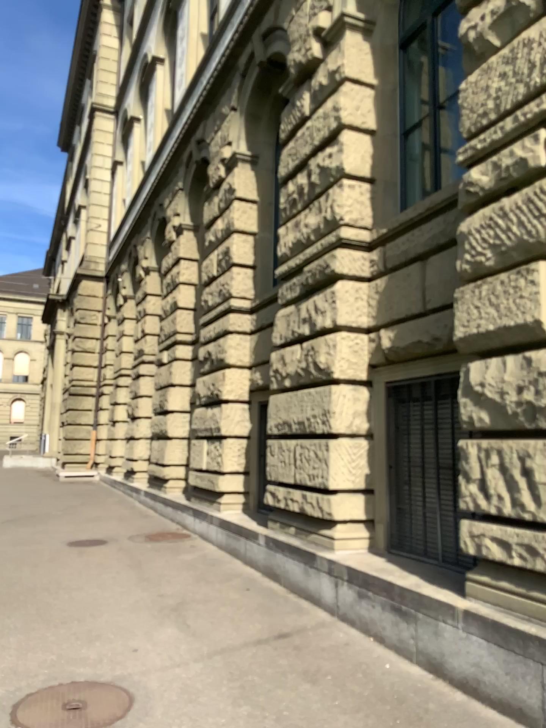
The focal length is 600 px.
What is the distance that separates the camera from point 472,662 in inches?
136

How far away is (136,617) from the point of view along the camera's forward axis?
4621 millimetres

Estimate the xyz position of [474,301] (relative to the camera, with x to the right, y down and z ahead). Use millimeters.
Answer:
(1298, -350, 3828)

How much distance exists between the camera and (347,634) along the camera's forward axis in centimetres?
445

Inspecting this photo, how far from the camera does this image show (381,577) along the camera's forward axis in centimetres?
432

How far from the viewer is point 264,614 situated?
186 inches

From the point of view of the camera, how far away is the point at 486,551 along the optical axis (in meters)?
3.64

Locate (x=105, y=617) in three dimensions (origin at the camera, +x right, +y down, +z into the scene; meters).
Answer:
(-1.28, 2.01, 4.61)

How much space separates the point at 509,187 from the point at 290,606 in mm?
3575

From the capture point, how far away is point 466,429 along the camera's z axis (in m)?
3.90

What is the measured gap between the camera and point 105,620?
456cm

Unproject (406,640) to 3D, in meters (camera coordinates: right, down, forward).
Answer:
(0.91, 1.91, 4.03)

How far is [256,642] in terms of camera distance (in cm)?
421

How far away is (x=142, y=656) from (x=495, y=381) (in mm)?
2903
